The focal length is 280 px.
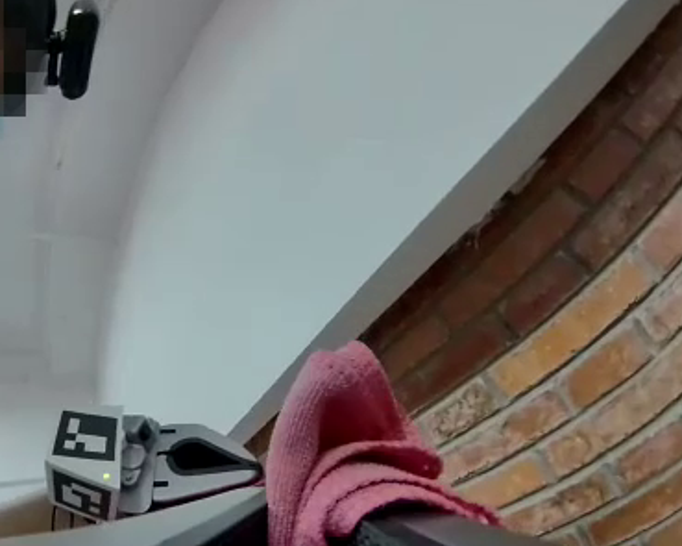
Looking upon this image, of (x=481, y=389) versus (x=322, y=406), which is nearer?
(x=322, y=406)

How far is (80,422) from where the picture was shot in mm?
161

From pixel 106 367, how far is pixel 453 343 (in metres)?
2.073

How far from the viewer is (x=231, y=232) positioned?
52.7 cm

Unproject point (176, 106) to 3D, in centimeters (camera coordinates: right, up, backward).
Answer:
(-67.5, 75.9, -106.1)

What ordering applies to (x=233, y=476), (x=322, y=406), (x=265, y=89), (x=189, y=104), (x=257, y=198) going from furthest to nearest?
(x=189, y=104), (x=265, y=89), (x=257, y=198), (x=233, y=476), (x=322, y=406)

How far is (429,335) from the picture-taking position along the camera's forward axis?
15.40 inches

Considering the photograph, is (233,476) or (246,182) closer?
(233,476)

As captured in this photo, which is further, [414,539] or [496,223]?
[496,223]

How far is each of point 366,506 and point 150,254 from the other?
3.638 feet

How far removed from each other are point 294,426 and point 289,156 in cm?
44.8

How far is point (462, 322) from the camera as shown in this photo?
36.7 centimetres

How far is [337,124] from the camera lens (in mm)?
398

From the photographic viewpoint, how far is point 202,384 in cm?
52.1

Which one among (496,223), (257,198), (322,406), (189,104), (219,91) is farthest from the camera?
(189,104)

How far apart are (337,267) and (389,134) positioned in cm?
17.3

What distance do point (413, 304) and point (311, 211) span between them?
19.9 cm

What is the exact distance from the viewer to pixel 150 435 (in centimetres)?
19.8

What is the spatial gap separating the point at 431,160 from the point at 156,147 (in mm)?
1362

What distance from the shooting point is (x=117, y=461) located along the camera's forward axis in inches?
5.78

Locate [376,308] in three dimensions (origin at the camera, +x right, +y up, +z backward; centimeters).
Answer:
(4.7, -4.6, -37.4)

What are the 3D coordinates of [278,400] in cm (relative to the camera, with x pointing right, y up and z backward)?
(-10.6, -21.6, -43.3)

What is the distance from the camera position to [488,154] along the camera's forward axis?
26.4cm
